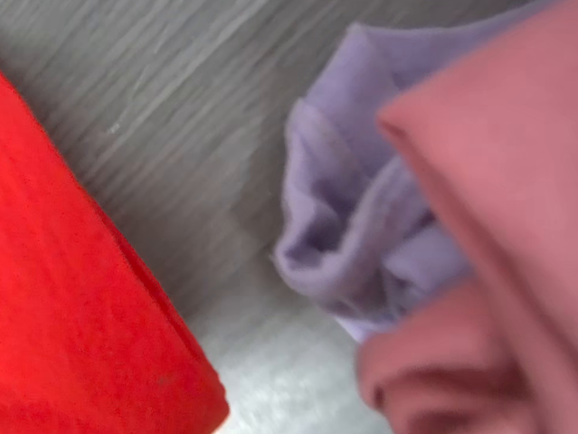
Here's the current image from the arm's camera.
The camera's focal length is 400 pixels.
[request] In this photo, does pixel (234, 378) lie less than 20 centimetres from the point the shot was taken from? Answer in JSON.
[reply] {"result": true}
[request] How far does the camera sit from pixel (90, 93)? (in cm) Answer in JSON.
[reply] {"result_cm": 11.2}
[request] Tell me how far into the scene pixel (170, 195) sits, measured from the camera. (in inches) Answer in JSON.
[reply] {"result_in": 4.6}
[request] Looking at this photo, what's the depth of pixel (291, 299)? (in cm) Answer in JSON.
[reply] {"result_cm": 12.6}
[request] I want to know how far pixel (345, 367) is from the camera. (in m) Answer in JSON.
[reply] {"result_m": 0.131}
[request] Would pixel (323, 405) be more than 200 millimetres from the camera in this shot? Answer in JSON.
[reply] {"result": false}
